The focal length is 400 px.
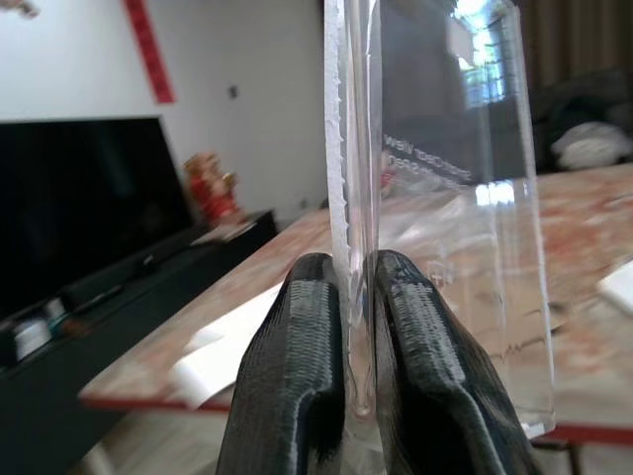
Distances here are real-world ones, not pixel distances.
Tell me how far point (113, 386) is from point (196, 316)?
0.18 metres

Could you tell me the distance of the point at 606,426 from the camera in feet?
0.95

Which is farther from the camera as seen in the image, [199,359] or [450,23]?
[199,359]

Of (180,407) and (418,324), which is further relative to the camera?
(180,407)

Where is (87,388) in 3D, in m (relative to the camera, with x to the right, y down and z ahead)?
(-0.322, 0.212, 0.555)

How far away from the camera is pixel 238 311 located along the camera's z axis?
56.6 centimetres

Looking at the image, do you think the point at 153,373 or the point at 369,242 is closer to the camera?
the point at 369,242

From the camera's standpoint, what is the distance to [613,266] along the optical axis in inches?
20.31

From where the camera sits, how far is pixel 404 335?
0.210ft

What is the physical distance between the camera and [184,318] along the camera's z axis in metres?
0.69

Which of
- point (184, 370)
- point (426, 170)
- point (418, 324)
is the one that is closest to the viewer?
point (418, 324)

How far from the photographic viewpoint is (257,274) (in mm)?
819

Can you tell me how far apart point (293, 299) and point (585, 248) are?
65.0cm

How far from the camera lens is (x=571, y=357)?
1.216 feet

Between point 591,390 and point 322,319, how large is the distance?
36.1cm

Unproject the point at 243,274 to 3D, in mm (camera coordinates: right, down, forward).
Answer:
(-158, 81, 836)

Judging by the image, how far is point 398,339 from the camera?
0.211ft

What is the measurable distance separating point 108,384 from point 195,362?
0.606 ft

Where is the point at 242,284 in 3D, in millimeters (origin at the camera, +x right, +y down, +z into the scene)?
(-151, 96, 792)

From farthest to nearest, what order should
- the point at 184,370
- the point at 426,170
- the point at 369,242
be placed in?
the point at 184,370
the point at 426,170
the point at 369,242

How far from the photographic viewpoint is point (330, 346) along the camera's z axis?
0.203 feet

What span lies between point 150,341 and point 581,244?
66.6 centimetres

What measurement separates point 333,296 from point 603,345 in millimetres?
416
